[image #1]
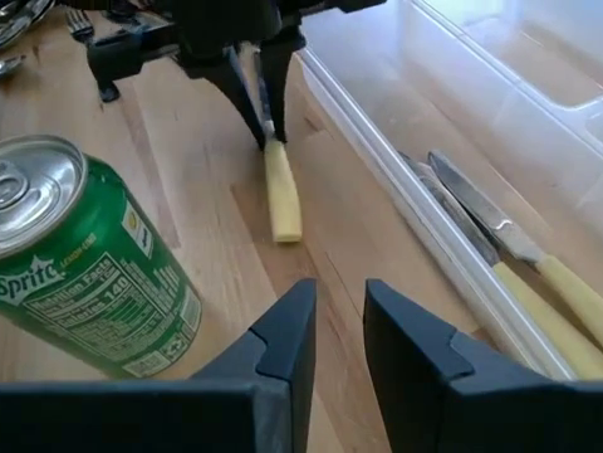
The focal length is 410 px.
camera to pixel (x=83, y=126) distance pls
35 centimetres
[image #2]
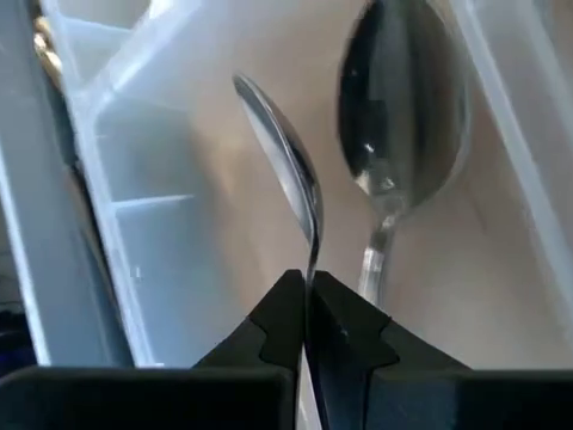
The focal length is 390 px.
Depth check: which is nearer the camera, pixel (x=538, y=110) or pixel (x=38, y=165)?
pixel (x=538, y=110)
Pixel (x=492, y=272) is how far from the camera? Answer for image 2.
11 centimetres
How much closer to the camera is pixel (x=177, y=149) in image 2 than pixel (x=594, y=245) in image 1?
6 centimetres
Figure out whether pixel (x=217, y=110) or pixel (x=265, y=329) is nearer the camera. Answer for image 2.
pixel (x=265, y=329)
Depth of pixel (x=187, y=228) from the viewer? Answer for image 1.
28 centimetres
